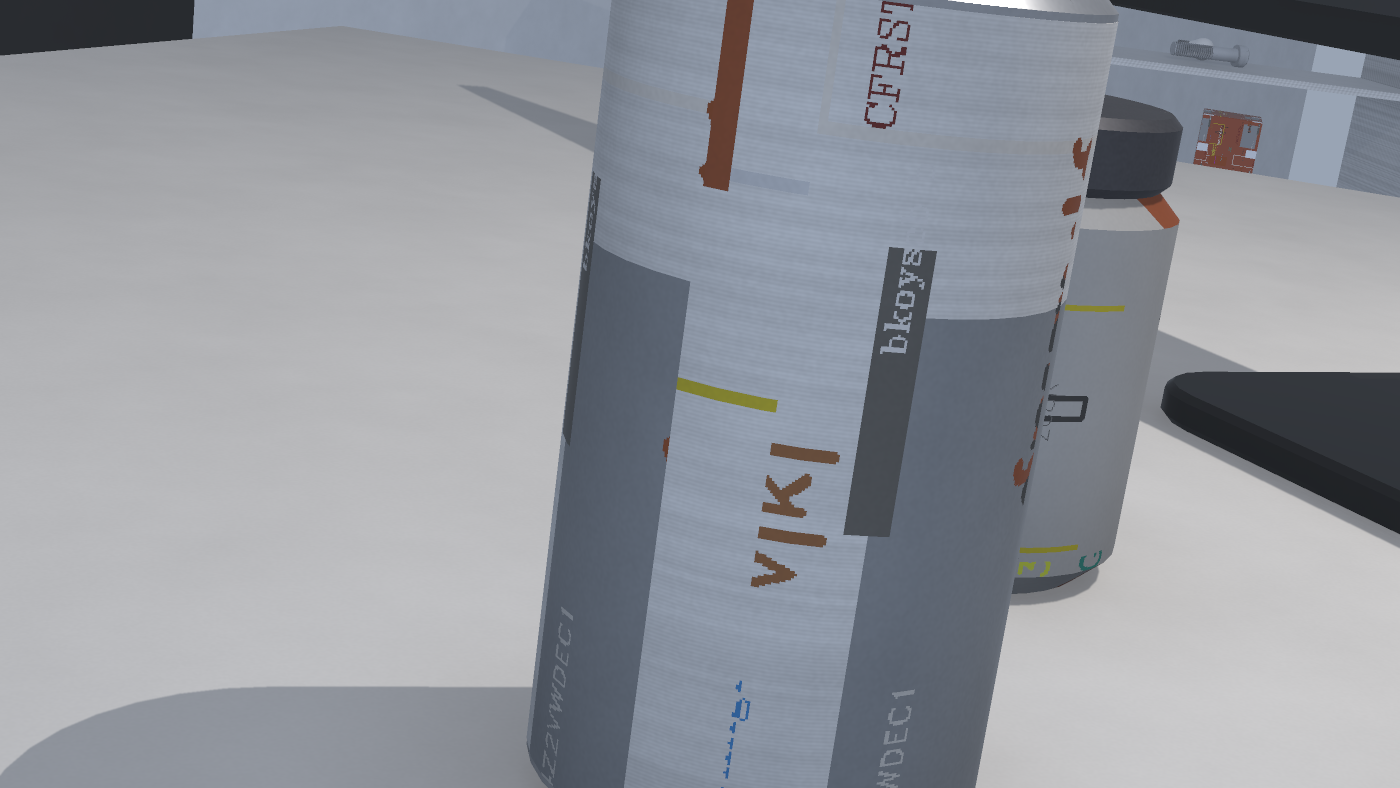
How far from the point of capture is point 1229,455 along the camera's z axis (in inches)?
19.42

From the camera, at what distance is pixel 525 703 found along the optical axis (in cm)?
29.5

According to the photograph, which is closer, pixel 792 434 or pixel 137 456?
pixel 792 434

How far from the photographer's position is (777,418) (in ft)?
0.753

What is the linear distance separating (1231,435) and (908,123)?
0.983 feet

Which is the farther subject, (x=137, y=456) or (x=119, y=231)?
(x=119, y=231)

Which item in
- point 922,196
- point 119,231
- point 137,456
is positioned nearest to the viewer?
point 922,196

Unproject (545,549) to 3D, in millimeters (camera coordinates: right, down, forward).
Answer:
(-30, 30, 361)

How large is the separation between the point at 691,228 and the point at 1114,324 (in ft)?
0.489

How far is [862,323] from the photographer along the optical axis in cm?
22.6

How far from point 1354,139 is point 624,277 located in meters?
2.176

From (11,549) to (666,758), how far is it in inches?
5.67

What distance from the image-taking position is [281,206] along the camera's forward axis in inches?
25.44

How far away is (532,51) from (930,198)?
110.78 inches

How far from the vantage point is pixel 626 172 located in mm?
236

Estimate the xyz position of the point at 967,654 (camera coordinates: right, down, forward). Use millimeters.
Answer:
(36, 35, 249)

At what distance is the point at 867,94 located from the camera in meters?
0.218

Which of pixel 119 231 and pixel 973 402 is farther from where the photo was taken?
pixel 119 231

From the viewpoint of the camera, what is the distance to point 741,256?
0.742 feet

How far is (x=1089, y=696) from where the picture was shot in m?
0.327

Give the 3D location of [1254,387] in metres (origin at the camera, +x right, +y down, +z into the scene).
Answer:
(0.156, -0.002, 0.529)

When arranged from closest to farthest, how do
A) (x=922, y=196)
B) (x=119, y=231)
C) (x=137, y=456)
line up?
(x=922, y=196) < (x=137, y=456) < (x=119, y=231)
